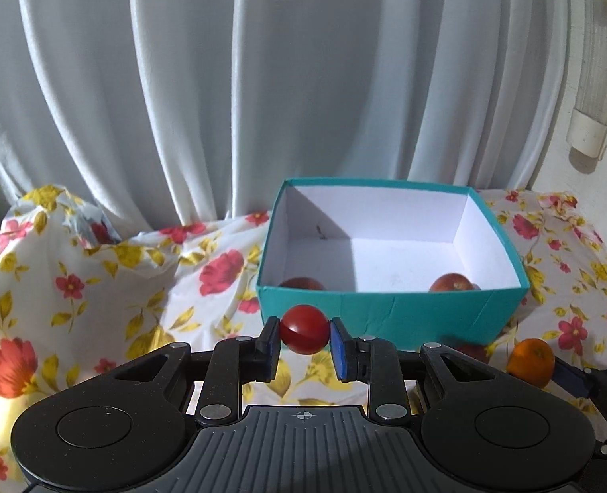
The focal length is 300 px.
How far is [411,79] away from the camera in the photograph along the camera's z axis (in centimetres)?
41.8

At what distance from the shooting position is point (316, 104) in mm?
429

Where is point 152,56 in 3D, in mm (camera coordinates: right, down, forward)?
(-190, -243, 286)

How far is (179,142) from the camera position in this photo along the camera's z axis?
0.388 m

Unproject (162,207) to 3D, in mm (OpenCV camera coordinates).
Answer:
(-255, -72, 496)

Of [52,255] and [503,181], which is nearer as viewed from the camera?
[52,255]

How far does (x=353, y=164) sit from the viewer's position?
20.72 inches

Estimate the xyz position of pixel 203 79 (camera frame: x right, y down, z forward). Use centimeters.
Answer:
(-14.2, -23.7, 35.9)

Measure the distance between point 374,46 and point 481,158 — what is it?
0.341m

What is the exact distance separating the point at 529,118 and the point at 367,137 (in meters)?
0.443

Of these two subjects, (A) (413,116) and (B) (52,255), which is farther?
(A) (413,116)

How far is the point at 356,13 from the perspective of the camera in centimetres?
34.0

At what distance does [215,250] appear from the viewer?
451mm

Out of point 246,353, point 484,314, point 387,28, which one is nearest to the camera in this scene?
point 246,353

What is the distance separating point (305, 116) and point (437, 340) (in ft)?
1.210

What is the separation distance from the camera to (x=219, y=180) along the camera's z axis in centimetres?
47.2

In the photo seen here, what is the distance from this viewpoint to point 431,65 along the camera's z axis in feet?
1.348

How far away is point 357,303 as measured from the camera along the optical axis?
10.33 inches

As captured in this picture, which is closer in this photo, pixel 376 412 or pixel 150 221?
pixel 376 412

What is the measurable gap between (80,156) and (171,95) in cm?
17.5

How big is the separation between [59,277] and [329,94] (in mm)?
477

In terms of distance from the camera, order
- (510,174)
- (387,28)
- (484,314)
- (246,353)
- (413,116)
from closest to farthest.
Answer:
(246,353) < (484,314) < (387,28) < (413,116) < (510,174)

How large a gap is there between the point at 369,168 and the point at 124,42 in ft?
1.564
